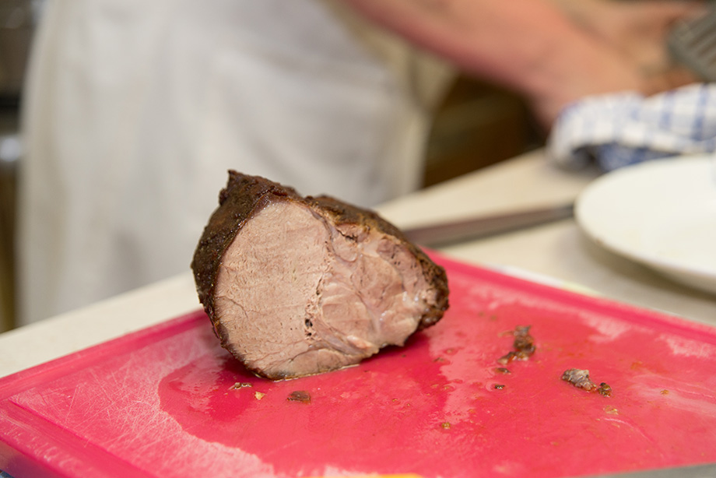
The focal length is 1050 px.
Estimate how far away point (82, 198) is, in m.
0.957
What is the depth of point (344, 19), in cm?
99.5
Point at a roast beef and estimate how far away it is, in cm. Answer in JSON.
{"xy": [308, 280], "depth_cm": 52.2}
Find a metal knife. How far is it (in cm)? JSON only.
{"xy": [486, 225], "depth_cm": 73.8}
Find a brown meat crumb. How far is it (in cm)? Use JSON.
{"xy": [585, 381], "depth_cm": 50.5}
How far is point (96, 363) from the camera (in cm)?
53.3
